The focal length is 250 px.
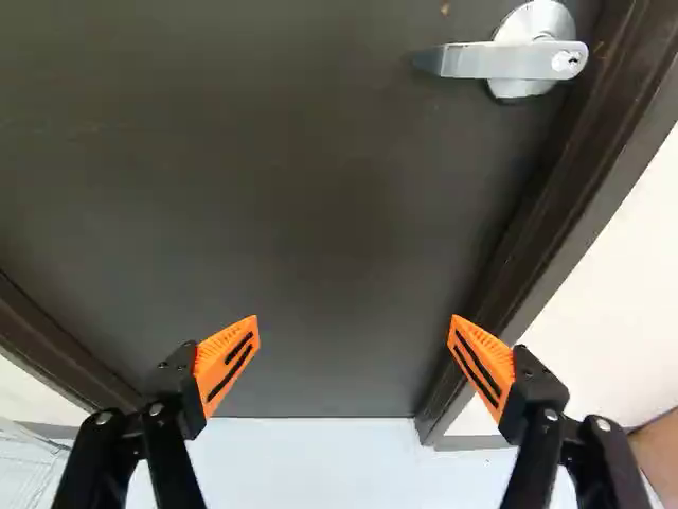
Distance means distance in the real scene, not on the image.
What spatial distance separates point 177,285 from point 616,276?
2.220 ft

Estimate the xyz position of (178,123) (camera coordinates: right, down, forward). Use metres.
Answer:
(-0.195, -0.163, 0.287)

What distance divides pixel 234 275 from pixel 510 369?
413 mm

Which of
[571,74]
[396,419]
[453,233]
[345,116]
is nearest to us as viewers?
[571,74]

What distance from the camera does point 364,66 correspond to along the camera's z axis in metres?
0.26

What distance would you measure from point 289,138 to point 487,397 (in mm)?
311

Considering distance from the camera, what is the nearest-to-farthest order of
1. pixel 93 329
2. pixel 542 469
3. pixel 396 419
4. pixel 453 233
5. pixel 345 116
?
pixel 542 469, pixel 345 116, pixel 453 233, pixel 93 329, pixel 396 419

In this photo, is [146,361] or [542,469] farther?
[146,361]

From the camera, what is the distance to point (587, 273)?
0.33 metres

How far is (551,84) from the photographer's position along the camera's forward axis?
25.9 cm

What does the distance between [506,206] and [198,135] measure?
1.345 feet

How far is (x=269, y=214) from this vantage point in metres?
0.36

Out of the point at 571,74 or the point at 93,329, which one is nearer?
the point at 571,74

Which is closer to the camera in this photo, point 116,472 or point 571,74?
point 116,472

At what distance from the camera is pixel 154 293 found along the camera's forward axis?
459 millimetres

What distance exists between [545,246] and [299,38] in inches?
14.08

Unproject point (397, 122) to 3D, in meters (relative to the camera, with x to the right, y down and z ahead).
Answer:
(0.057, -0.164, 0.289)

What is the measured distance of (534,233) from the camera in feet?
1.06

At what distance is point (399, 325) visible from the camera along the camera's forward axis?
1.708 feet

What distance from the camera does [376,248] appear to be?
0.40 metres

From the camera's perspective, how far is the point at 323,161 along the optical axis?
1.038ft

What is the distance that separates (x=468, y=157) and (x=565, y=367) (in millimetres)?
451

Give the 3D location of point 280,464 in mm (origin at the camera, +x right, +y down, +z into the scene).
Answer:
(-211, 618, 779)
